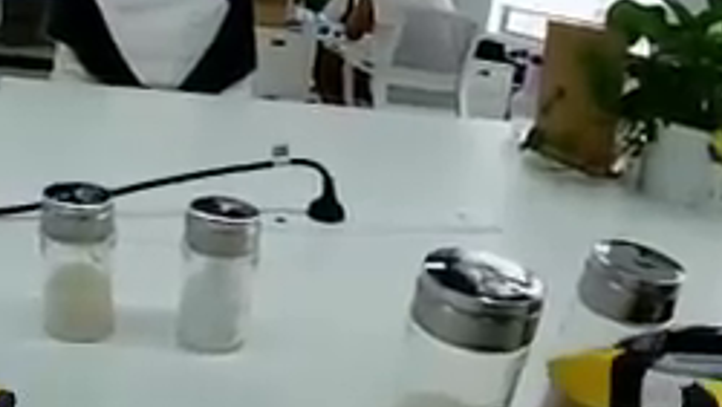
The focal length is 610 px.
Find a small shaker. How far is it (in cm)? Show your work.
Pixel: (223, 223)
Edge pixels: (183, 271), (252, 276)
Size in pixels = sqrt((252 - 183)**2 + (276 - 271)**2) = 69 px
Real size ~ 4.0 cm
Depth = focal length * real size / size in pixels = 610 * 4.0 / 69 = 35.4 cm
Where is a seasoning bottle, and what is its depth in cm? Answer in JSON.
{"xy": [472, 324], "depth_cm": 21.8}
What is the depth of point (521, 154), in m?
1.073
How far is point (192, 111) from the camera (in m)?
0.959
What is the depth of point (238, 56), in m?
1.334
